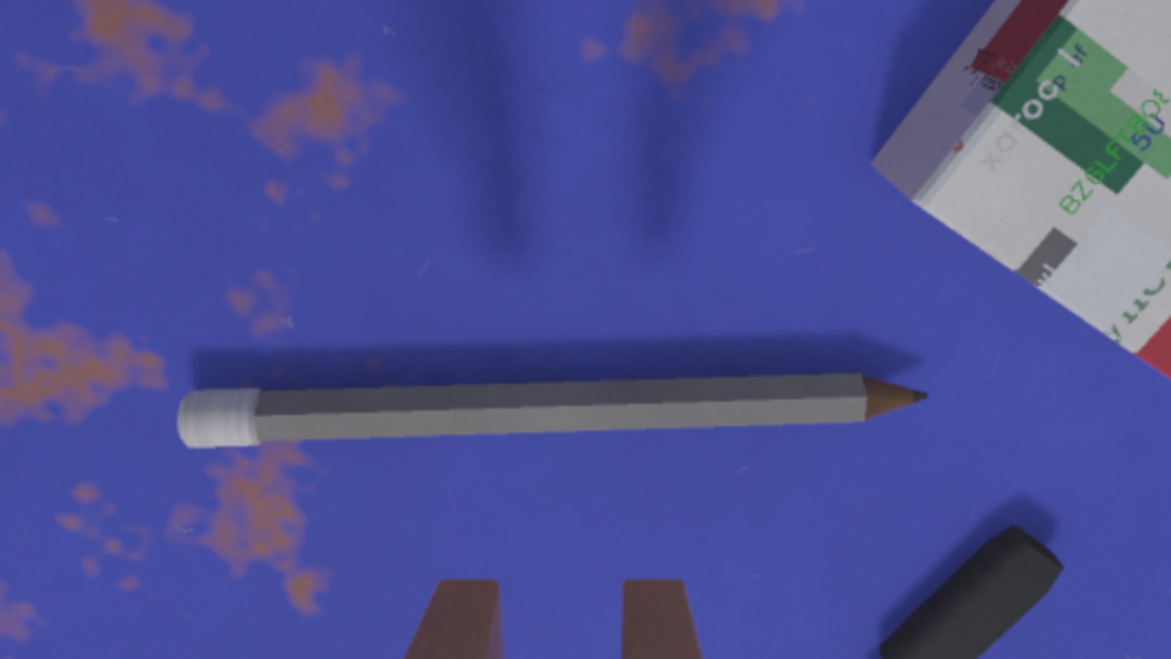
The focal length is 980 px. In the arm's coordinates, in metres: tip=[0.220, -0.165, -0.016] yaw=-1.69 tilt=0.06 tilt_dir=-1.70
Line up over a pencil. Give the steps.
Pencil: at (533, 407)
Spot straight below the gripper: (565, 443)
Error right in the image ≈ -0.005 m
Error up in the image ≈ 0.013 m
Image right, in the arm's axes = (cos(yaw), sin(yaw)) = (cos(-1.69), sin(-1.69)) = (-0.119, -0.993)
Image up, in the arm's axes = (-sin(yaw), cos(yaw)) = (0.993, -0.119)
Move = error right · image right + error up · image up = -0.005 · (-0.119, -0.993) + 0.013 · (0.993, -0.119) = (0.014, 0.003) m
Target = tip + move = (0.220, -0.165) + (0.014, 0.003) = (0.234, -0.162) m
Distance to move = √(0.014² + 0.003²) = 0.014 m
Already lined up (within 0.02 m)? 0.014 < 0.02, so yes
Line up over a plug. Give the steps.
Plug: at (965, 615)
Spot straight below the gripper: (565, 443)
Error right in the image ≈ 0.076 m
Error up in the image ≈ -0.036 m
Image right, in the arm's axes = (cos(yaw), sin(yaw)) = (cos(-1.69), sin(-1.69)) = (-0.119, -0.993)
Image up, in the arm's axes = (-sin(yaw), cos(yaw)) = (0.993, -0.119)
Move = error right · image right + error up · image up = 0.076 · (-0.119, -0.993) + (-0.036) · (0.993, -0.119) = (-0.045, -0.071) m
Target = tip + move = (0.220, -0.165) + (-0.045, -0.071) = (0.175, -0.236) m
Distance to move = √((-0.045)² + (-0.071)²) = 0.084 m
Already lined up (within 0.02 m)? 0.084 ≥ 0.02, so no
